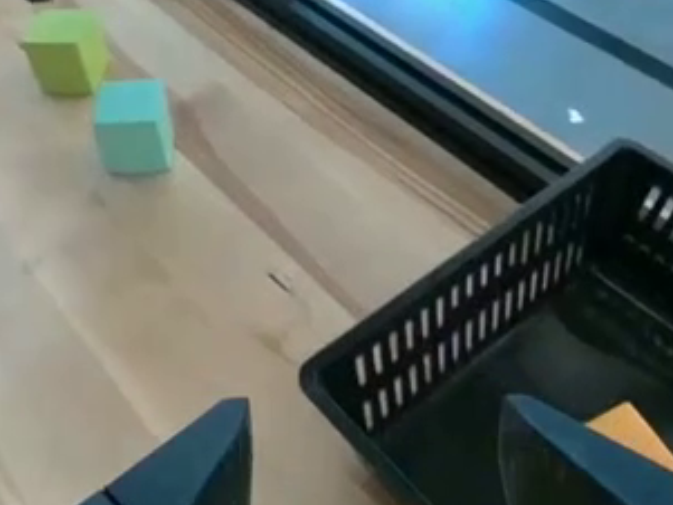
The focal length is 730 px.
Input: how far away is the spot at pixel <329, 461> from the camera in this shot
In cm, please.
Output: about 24.8 centimetres
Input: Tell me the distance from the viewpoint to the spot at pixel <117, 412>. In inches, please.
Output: about 10.3 inches
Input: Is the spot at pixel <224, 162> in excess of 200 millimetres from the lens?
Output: yes
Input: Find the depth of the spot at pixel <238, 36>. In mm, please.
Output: about 415 millimetres
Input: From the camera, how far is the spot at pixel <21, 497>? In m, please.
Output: about 0.239 metres
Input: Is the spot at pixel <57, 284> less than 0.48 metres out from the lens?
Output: yes
